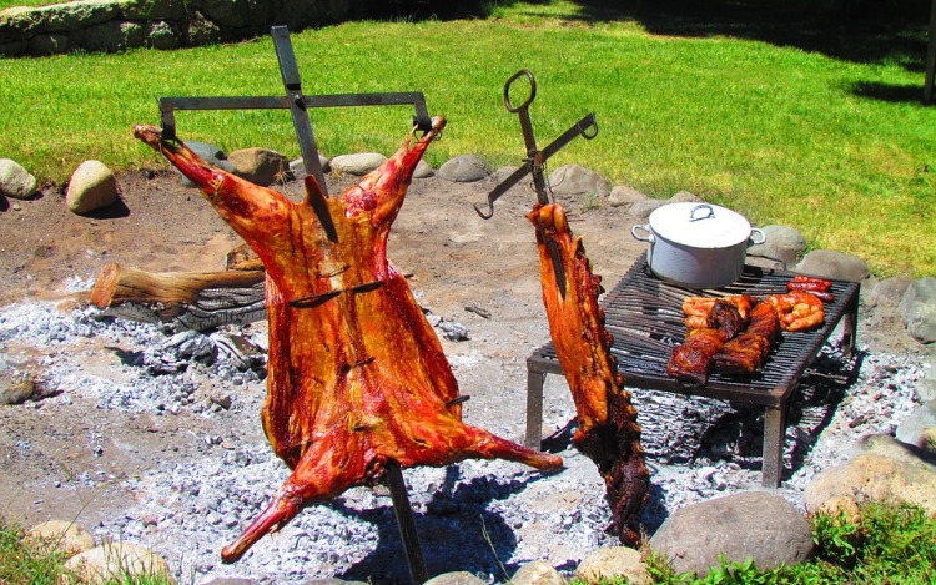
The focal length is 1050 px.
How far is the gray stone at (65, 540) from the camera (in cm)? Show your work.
Opposite edges: (33, 526), (93, 547)
True size ≈ 25.2 cm
Size in the image = √((93 - 33)² + (547 - 526)²) = 64 px
Depth = focal length · true size / size in the image = 1050 · 25.2 / 64 = 413.4 cm
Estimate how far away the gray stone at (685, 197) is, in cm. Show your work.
Opposite edges: (668, 200), (701, 198)
True size ≈ 26.3 cm
Size in the image = √((701 - 668)² + (200 - 198)²) = 33 px
Depth = focal length · true size / size in the image = 1050 · 26.3 / 33 = 836.8 cm
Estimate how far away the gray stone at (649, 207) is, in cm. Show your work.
Opposite edges: (628, 213), (669, 202)
True size ≈ 34.2 cm
Size in the image = √((669 - 628)² + (213 - 202)²) = 42 px
Depth = focal length · true size / size in the image = 1050 · 34.2 / 42 = 855.0 cm
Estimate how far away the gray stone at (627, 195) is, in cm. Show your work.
Opposite edges: (607, 201), (646, 195)
True size ≈ 32.4 cm
Size in the image = √((646 - 607)² + (201 - 195)²) = 39 px
Depth = focal length · true size / size in the image = 1050 · 32.4 / 39 = 872.3 cm
